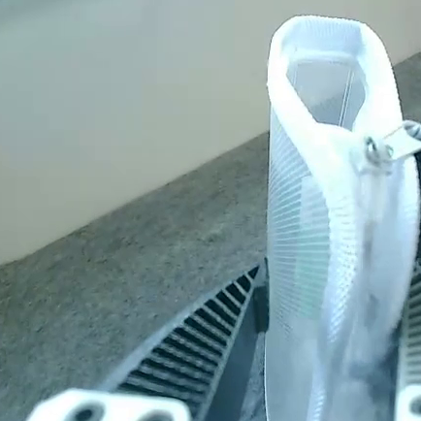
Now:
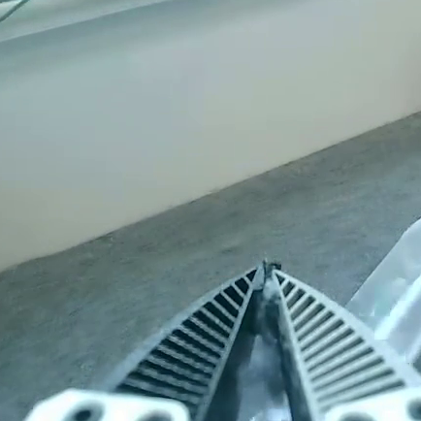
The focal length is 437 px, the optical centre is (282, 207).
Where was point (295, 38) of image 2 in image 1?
out of view
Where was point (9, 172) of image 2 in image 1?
out of view
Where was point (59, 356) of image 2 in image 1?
[25, 386]
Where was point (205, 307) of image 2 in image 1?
on the gripper
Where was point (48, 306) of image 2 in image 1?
[14, 322]
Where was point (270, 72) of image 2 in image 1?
[243, 20]
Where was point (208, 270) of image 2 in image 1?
[190, 265]
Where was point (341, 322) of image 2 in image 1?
on the gripper
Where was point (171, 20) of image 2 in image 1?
out of view
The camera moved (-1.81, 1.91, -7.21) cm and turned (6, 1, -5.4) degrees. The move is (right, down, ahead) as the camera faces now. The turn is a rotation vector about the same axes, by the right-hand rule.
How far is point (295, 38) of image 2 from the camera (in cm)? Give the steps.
In image 1: out of view, so can't triangulate
Depth ≈ 56.1 cm
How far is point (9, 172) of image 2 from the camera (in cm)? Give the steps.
In image 1: out of view, so can't triangulate
Depth ≈ 47.1 cm
